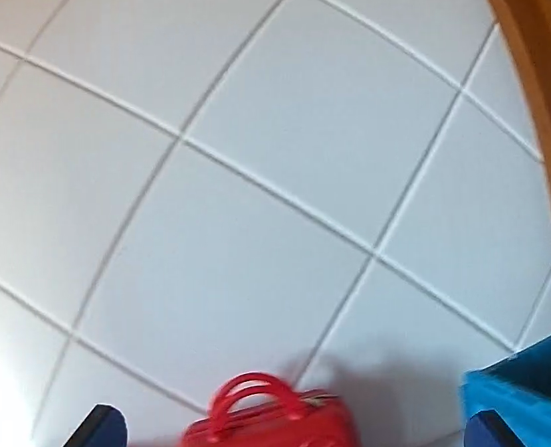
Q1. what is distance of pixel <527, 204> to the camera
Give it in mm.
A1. Approx. 783 millimetres

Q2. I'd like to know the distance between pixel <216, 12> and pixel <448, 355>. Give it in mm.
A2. Approx. 836 millimetres

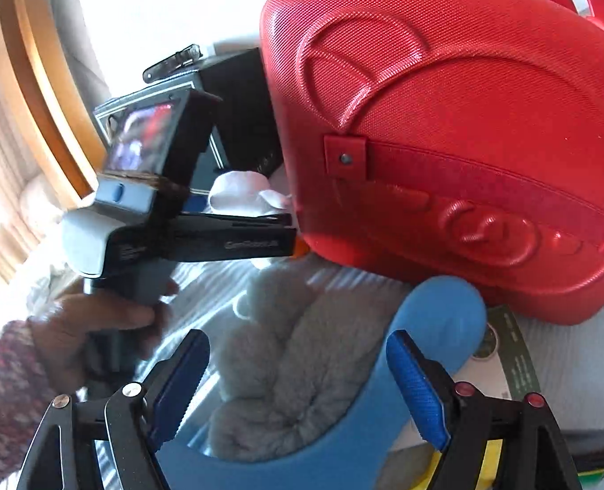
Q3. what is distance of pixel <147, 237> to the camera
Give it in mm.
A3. Approx. 122 millimetres

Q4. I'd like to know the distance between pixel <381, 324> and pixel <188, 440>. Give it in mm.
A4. Approx. 168 millimetres

